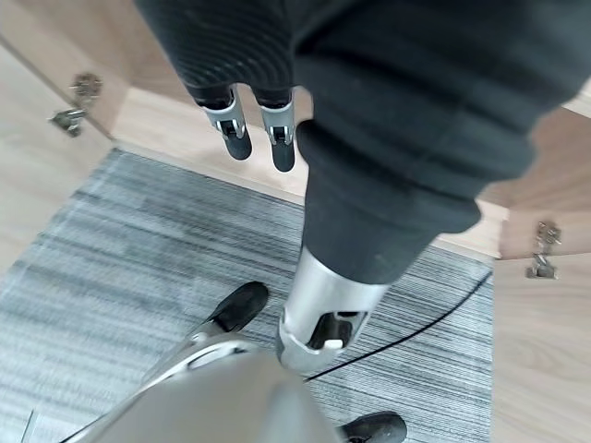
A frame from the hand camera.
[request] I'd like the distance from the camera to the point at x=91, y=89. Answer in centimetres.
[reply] Its depth is about 47.2 cm.
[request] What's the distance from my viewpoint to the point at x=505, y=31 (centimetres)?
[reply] I'd estimate 4.1 cm.
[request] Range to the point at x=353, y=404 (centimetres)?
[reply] Its depth is about 59.9 cm.
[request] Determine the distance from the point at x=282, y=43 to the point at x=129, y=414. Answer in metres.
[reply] It's about 0.226 m.
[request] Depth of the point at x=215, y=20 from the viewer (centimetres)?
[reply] The camera is 7.1 cm from the point at x=215, y=20.
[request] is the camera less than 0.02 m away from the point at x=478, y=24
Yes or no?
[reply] no
